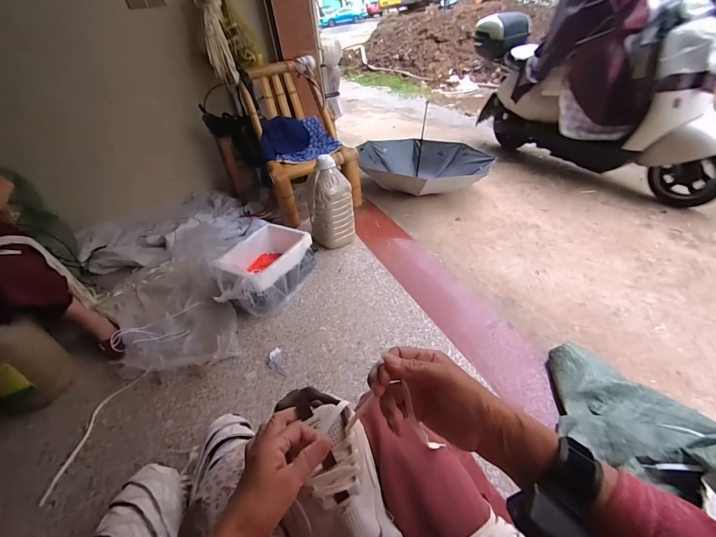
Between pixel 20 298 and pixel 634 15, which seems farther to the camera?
pixel 634 15

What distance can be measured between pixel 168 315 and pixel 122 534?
706mm

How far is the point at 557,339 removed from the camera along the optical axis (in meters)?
1.083

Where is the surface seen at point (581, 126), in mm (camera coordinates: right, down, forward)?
(1325, -844, 1966)

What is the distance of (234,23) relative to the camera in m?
1.549

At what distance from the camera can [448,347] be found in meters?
1.047

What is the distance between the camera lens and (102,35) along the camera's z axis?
5.311 ft

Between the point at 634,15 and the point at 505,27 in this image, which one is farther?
the point at 505,27

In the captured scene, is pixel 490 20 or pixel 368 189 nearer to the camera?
pixel 368 189

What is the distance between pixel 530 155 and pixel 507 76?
22.93 inches

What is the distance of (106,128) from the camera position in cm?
164.2

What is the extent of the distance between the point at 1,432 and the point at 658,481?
4.825 ft

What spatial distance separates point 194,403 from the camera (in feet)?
3.153

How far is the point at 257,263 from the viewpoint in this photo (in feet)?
4.461

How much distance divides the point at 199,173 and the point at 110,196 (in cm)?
46.8

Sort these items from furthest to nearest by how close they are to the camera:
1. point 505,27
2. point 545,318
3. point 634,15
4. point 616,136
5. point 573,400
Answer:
point 505,27 > point 616,136 > point 634,15 > point 545,318 > point 573,400

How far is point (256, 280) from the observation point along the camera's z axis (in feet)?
3.707

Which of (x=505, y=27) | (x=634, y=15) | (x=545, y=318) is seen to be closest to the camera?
(x=545, y=318)

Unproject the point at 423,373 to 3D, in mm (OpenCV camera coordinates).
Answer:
(60, 95, 301)

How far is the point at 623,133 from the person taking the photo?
188.8 cm

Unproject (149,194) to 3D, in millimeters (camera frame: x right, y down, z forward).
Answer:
(-1118, -398, 1772)

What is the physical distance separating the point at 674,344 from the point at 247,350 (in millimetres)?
1412

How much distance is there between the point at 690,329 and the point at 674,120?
117.7 centimetres
